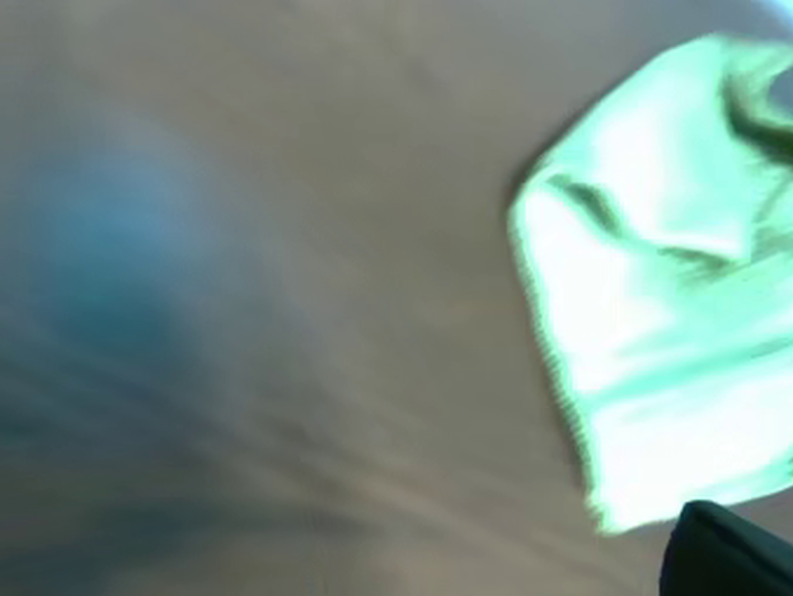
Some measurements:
The gripper needs to line up with the cloth seen at (714, 228); what side-to-side move does that take? A rough figure will do.
=> 21 cm to the right.
Forward gap along the gripper's pointing direction between gripper tips and the cloth seen at (714, 228)? A rough figure will do.
=> 29 cm.
